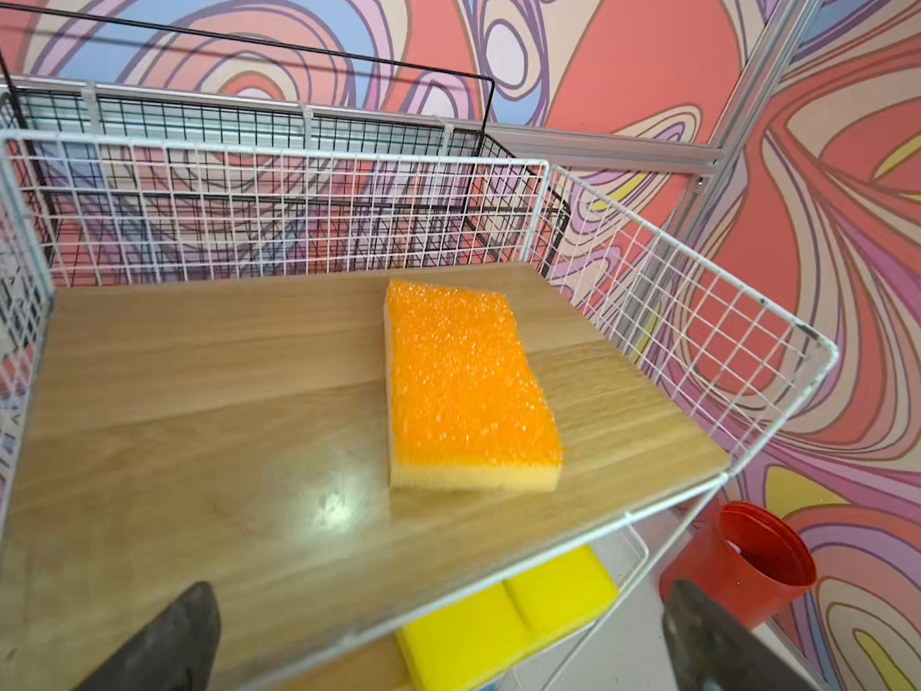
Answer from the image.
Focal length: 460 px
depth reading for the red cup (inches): 20
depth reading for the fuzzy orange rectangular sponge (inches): 7
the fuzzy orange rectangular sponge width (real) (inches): 3
